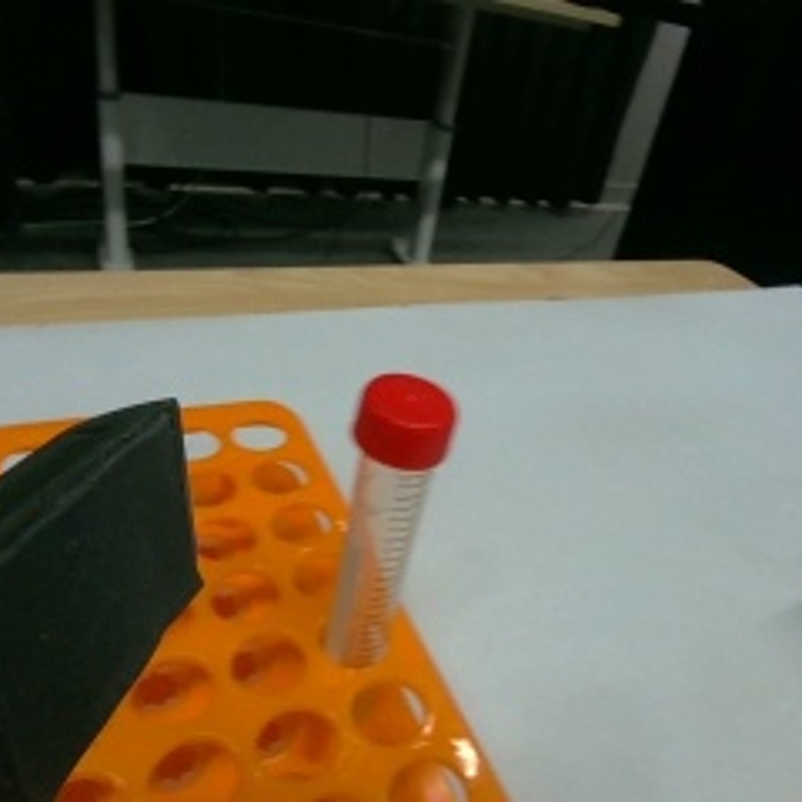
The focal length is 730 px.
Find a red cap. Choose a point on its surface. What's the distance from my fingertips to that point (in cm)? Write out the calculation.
Where the fingertips would meet: at (539, 450), depth ~ 11.4 cm
Red cap: at (406, 419), depth ~ 14.6 cm
Forward = object depth - fingertip depth = 14.6 - 11.4 = 3.2 cm
Right of the fingertips ~ -2.4 cm
Down from the fingertips ~ -0.4 cm
Straight-line distance = sqrt(forward**2 + right**2 + down**2) = sqrt(3.2**2 + (-2.4)**2 + (-0.4)**2) = 4.0 cm
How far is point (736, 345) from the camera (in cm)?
52.3
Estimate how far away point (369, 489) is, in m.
0.15
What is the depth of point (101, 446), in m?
0.08
